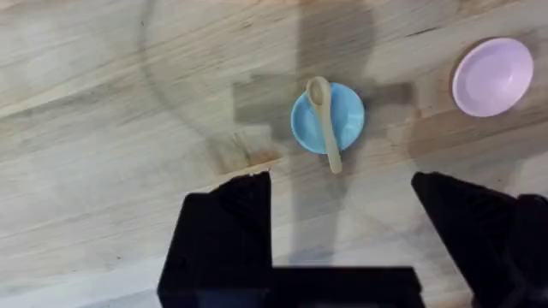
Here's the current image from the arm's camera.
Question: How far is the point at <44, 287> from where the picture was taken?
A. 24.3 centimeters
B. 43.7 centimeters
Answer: B

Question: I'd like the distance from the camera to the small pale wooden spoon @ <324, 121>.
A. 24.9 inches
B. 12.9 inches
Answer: B

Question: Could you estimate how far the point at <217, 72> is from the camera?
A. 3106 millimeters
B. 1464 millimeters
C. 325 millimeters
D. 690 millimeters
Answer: C

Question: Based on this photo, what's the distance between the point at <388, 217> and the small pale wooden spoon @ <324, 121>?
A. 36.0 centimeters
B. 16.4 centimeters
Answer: B

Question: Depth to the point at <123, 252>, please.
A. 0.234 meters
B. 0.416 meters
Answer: B

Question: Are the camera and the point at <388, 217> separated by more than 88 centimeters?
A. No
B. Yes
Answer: A

